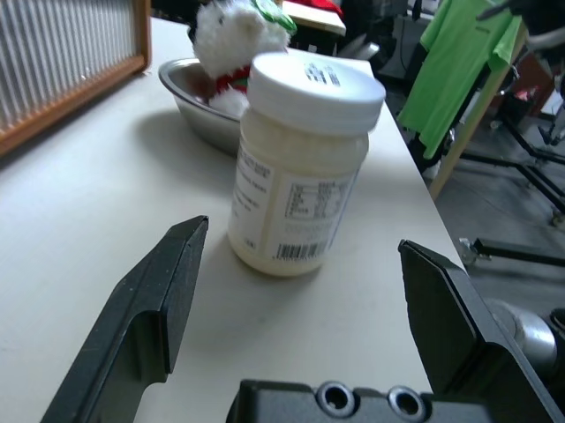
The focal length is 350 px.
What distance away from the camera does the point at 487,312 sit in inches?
2.94

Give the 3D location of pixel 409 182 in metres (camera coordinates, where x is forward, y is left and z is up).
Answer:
(0.301, -0.110, 0.026)

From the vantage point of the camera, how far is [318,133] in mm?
138

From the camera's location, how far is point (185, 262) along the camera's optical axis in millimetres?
85

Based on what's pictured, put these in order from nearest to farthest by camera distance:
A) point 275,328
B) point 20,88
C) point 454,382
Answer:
1. point 454,382
2. point 275,328
3. point 20,88

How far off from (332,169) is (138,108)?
9.42 inches

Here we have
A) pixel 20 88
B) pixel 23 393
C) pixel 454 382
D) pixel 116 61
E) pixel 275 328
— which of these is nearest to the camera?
pixel 454 382

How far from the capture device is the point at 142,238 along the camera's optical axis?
0.622 feet

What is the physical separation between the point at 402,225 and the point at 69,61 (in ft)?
0.919

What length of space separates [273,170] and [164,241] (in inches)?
2.87

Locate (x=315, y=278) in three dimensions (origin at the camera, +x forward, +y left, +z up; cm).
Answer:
(19.2, -1.9, -3.6)

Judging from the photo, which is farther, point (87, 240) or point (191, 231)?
point (87, 240)

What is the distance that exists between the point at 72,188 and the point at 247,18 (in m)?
0.162

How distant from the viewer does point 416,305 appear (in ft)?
0.317

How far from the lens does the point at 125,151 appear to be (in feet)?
0.840

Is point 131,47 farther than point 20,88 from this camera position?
Yes

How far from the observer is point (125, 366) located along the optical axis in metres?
0.063

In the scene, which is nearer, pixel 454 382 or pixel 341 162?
pixel 454 382

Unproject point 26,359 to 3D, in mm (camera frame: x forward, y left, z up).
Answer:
(132, 98, -56)

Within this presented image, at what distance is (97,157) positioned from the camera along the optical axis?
244mm

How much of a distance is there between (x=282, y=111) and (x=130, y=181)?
0.136 m

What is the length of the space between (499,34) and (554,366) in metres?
0.763

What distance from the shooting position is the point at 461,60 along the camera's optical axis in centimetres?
86.7
